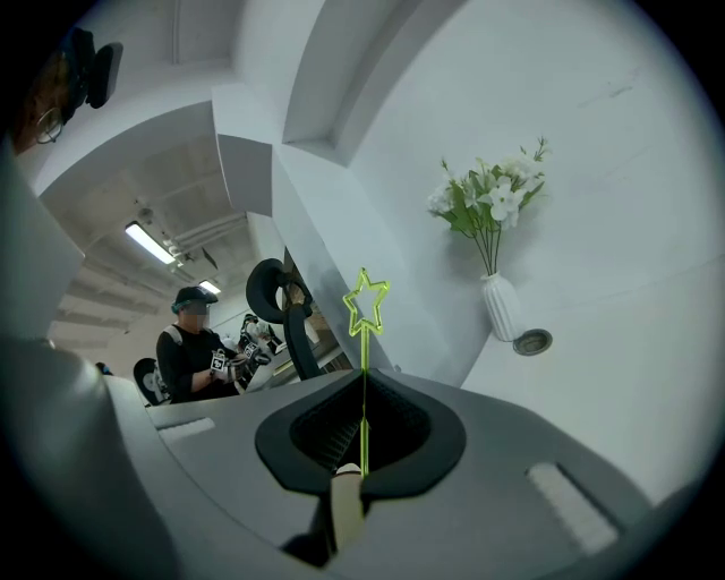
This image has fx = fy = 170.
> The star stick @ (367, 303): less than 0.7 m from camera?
yes
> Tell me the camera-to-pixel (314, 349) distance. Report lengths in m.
approximately 1.115 m
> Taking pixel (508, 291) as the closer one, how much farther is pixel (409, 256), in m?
approximately 0.224 m
